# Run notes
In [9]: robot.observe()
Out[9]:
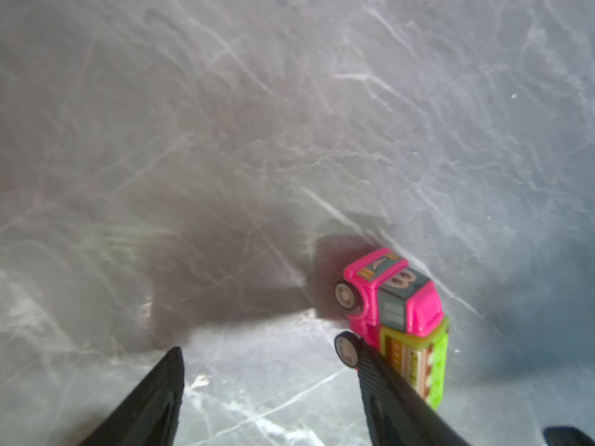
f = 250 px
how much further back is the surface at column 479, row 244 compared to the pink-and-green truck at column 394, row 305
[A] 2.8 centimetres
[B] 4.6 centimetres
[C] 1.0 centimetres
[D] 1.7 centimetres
B
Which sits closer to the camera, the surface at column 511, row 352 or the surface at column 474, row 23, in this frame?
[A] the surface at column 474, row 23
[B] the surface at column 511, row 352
A
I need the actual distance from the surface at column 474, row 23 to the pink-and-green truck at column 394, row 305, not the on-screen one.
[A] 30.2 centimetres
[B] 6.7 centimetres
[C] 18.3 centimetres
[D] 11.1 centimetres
D
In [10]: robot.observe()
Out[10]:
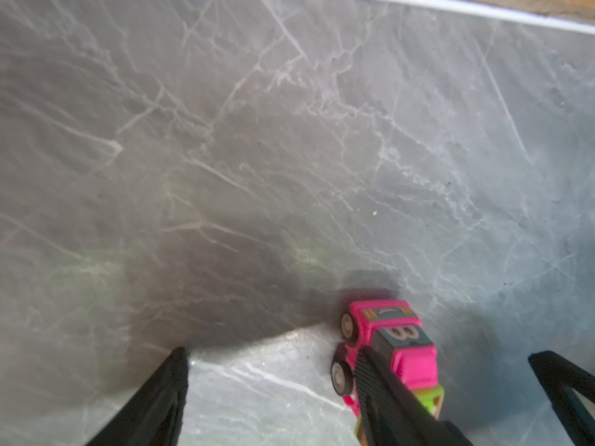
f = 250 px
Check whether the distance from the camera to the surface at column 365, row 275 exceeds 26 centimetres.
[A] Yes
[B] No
B
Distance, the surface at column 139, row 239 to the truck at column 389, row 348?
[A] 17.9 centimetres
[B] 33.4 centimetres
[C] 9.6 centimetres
C
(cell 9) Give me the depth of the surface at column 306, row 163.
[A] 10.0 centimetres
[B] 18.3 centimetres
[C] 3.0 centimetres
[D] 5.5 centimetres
A
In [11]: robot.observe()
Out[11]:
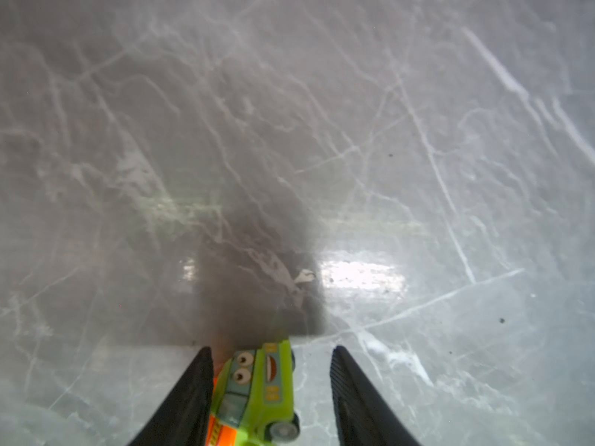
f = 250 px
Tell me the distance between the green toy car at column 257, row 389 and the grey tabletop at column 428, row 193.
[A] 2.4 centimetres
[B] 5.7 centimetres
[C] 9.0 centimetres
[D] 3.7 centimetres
C
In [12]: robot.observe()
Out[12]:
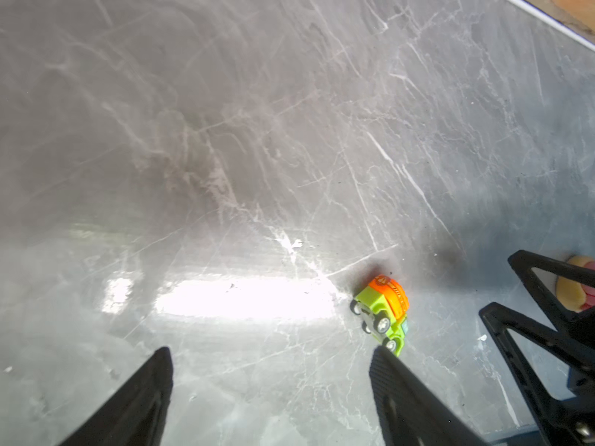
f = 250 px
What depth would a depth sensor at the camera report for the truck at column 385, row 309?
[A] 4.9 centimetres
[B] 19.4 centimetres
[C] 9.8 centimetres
B
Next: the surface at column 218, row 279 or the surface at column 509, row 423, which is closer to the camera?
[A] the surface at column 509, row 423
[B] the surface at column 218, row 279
B
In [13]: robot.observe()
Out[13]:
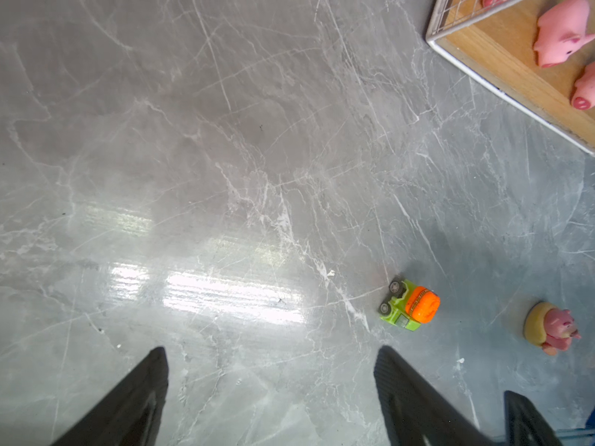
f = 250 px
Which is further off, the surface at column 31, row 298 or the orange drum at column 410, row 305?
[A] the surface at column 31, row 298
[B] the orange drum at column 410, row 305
B
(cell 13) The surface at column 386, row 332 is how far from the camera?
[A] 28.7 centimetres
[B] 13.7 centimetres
A
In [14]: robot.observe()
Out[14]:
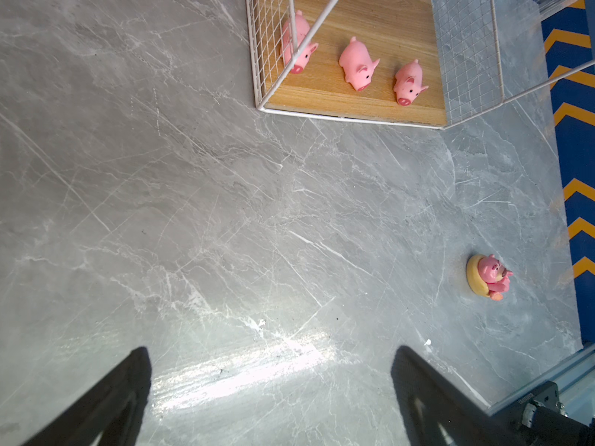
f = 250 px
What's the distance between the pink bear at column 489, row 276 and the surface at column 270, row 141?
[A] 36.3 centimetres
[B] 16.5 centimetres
A
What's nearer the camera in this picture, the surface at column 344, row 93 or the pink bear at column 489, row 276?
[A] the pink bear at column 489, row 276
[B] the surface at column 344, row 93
B
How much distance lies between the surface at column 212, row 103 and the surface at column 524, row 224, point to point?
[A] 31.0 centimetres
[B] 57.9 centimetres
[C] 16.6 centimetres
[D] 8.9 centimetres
B
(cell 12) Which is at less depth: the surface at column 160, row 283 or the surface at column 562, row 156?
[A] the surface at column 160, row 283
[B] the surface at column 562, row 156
A
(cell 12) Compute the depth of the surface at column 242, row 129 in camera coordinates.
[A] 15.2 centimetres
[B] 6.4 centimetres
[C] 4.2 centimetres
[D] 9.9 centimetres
A
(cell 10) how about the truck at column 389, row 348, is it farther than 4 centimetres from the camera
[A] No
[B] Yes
B
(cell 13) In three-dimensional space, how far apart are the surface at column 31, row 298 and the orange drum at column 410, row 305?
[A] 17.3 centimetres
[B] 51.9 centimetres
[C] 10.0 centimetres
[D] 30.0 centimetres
D
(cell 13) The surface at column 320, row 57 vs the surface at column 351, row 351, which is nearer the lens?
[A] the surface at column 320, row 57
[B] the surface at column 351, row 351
A
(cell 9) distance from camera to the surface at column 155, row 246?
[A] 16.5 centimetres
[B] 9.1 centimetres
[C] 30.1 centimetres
B
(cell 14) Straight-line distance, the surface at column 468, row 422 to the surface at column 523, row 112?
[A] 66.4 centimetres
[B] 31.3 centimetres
A
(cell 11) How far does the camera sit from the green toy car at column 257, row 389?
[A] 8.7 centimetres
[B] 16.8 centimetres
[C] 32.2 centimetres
A
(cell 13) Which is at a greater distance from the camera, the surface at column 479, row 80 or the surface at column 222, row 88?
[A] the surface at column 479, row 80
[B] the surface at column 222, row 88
A
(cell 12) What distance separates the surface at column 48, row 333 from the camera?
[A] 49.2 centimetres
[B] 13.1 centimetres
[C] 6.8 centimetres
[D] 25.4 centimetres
B
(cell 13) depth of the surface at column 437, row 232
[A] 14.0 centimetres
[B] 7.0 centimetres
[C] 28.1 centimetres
C
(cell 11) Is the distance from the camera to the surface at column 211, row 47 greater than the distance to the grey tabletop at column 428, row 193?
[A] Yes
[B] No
B
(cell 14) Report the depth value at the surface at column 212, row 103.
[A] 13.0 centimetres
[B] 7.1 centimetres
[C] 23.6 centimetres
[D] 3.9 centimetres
C
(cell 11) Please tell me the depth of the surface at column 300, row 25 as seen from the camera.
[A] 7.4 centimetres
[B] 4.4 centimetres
A
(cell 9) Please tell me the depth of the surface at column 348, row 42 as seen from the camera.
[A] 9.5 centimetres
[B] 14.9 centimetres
A
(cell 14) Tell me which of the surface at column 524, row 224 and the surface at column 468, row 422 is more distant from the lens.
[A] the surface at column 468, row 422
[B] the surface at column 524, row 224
B
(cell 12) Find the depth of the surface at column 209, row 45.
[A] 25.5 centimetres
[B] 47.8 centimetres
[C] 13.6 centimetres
C
